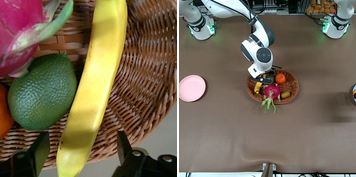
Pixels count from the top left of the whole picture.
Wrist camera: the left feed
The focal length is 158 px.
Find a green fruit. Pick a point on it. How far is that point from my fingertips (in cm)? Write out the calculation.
Where the fingertips would meet: pixel (83, 137), depth ≈ 16.4 cm
Green fruit: pixel (43, 91), depth ≈ 14.8 cm
Ahead = object depth - fingertip depth = 14.8 - 16.4 = -1.6 cm
Right of the fingertips ≈ -3.6 cm
Down from the fingertips ≈ -4.9 cm
Total distance = sqrt(ahead^2 + right^2 + down^2) = sqrt((-1.6)^2 + (-3.6)^2 + (-4.9)^2) = 6.3 cm
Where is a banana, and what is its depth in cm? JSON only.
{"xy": [94, 79], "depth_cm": 15.9}
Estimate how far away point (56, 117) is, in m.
0.161
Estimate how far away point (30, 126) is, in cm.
15.7
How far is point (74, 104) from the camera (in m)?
0.163
